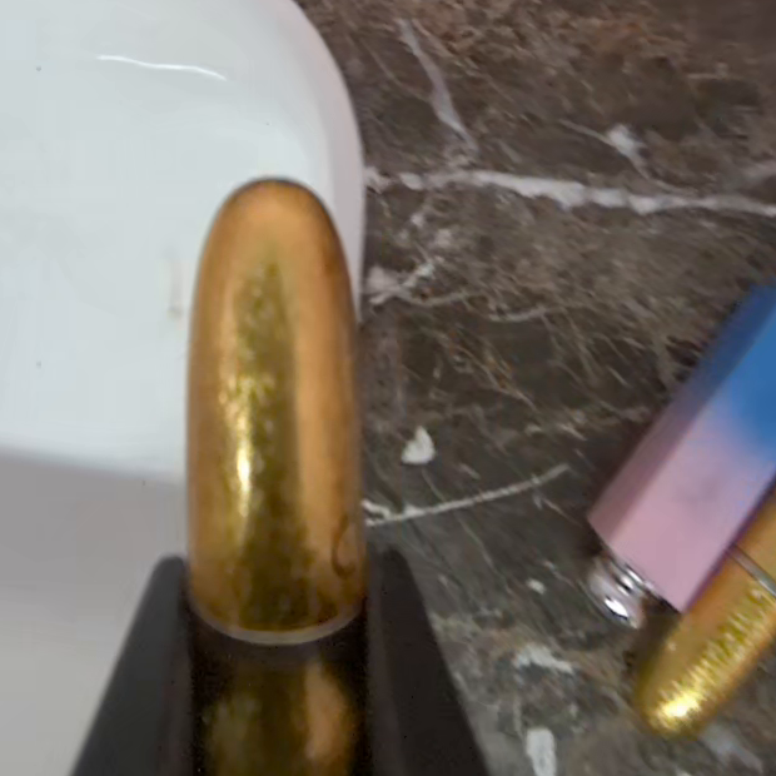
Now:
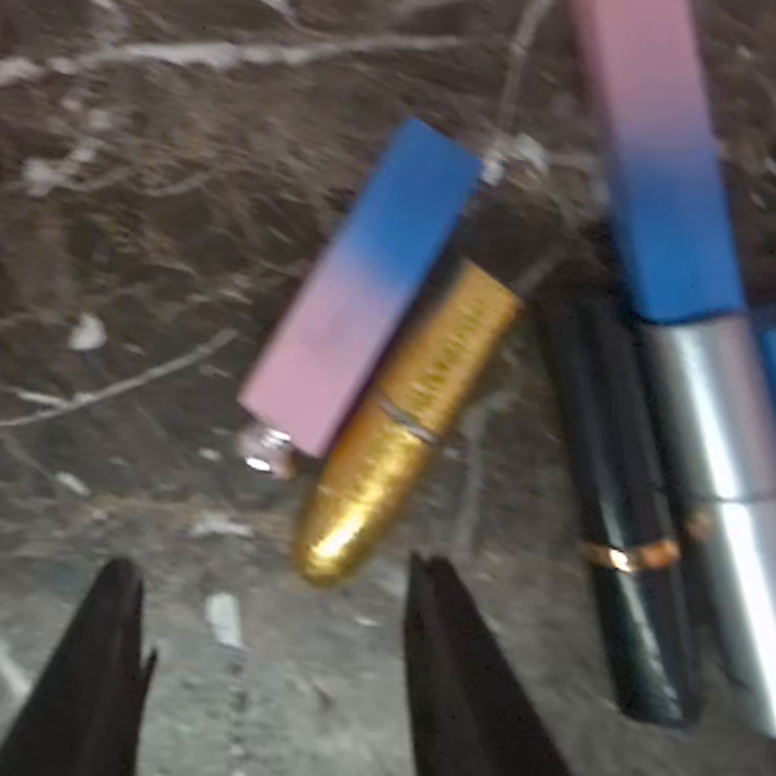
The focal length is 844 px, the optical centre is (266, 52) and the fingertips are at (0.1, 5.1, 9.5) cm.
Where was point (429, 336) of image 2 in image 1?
out of view
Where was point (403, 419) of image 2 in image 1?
[768, 585]
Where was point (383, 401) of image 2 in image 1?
[746, 563]
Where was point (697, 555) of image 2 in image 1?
out of view
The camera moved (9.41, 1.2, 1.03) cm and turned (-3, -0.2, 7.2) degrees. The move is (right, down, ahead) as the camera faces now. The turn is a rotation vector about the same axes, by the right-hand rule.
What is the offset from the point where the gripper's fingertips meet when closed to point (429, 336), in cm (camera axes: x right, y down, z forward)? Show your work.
In image 1: out of view, so can't triangulate
Estimated depth ≈ 18.1 cm
Right of the camera ≈ 3.5 cm
Down from the camera ≈ 5.7 cm
From the fingertips = (right, down, depth) − fingertips = (3.5, 5.7, 18.1) − (0.1, 5.1, 9.5) = (3.4, 0.6, 8.6) cm
Would the fingertips close on that exact spot? no
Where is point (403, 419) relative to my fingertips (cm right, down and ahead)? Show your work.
In image 1: (768, 585)
Lens distortion: small
Without the rotation = (768, 585) rotated by (3, 0.2, -7.2) degrees = (816, 462)
Parallax in x = 816 − 403 = 413 px
Pixels from centre = 816 − 266 = 550 px
Depth = (focal length × move right − pixels from centre × move ahead) ÷ parallax = (844 × 9.41 − 550 × 1.03) ÷ 413 = (7942.04 − 566.5) ÷ 413 = 7375.54 ÷ 413 = 17.9 cm
Right of the camera ≈ 2.9 cm
Down from the camera ≈ 7.2 cm
From the fingertips = (right, down, depth) − fingertips = (2.9, 7.2, 17.9) − (0.1, 5.1, 9.5) = (2.8, 2.1, 8.4) cm
Would the fingertips close on that exact spot? no
